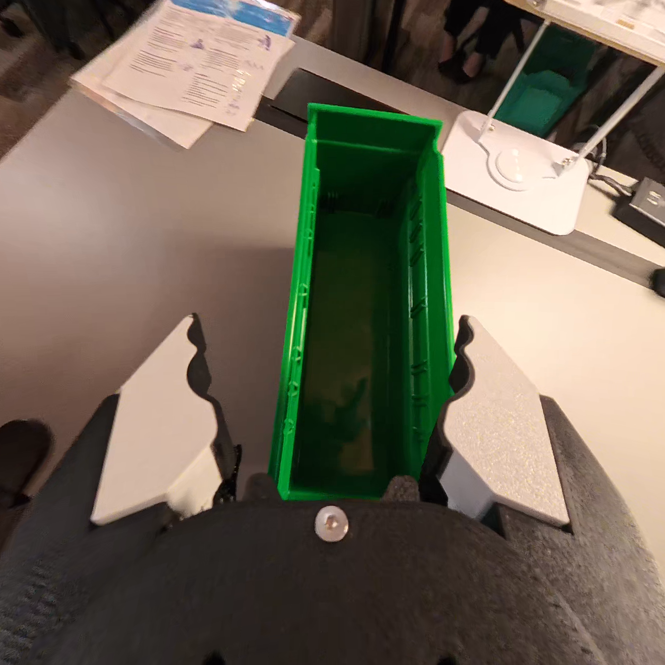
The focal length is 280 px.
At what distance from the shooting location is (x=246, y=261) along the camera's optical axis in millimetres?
378

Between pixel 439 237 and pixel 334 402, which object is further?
pixel 334 402

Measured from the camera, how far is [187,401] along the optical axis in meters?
0.079

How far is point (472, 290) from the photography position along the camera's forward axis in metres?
0.391

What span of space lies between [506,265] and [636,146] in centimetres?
191.9

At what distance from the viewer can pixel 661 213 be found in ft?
1.351

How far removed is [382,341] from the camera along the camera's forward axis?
0.873 feet

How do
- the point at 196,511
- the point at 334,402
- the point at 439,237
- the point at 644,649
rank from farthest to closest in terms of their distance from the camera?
the point at 334,402, the point at 439,237, the point at 196,511, the point at 644,649

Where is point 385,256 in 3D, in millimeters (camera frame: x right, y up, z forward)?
(56, 81, 296)

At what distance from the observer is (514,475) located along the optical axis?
63 mm

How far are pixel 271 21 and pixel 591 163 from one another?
1.945ft

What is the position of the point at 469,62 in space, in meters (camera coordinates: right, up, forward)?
(0.815, 1.613, 1.665)

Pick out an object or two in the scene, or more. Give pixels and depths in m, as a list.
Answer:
- pale table (144, 215): 0.383 m
- single green bin (363, 306): 0.277 m

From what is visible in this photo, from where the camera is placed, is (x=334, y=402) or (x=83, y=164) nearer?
(x=334, y=402)

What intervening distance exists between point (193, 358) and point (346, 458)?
17.8 centimetres

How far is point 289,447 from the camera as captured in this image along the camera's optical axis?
17.4 cm

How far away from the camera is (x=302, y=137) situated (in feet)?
1.423

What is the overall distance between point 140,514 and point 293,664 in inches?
1.51
